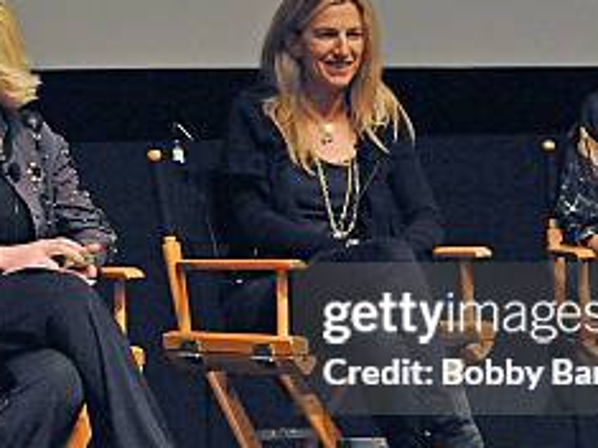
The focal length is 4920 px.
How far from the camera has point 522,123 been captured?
1148cm

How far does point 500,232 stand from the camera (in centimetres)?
1158

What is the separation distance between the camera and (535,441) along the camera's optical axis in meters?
11.6

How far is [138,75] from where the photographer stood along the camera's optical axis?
11163 mm

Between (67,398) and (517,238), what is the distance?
8.80ft

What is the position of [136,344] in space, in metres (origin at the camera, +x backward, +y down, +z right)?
(-11.41, 0.28, -0.38)

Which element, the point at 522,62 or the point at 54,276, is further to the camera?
the point at 522,62

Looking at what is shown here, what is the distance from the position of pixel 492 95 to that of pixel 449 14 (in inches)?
8.5

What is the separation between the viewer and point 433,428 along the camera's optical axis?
9.74 m

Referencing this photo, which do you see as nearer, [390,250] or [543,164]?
[390,250]

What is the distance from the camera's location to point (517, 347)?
37.1ft

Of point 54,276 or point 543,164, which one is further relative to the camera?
point 543,164

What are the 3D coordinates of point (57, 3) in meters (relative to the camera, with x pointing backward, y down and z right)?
(-11.16, -0.50, -0.55)

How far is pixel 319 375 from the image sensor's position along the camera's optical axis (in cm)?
1020

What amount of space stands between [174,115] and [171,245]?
3.89 ft

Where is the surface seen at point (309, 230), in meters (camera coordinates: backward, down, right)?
(-10.14, 0.01, 0.02)

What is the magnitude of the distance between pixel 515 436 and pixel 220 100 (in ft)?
3.72

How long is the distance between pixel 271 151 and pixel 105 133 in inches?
35.2

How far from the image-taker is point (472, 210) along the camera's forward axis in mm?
11555

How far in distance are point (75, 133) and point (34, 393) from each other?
86.5 inches

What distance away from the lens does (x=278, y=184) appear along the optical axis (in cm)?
1032
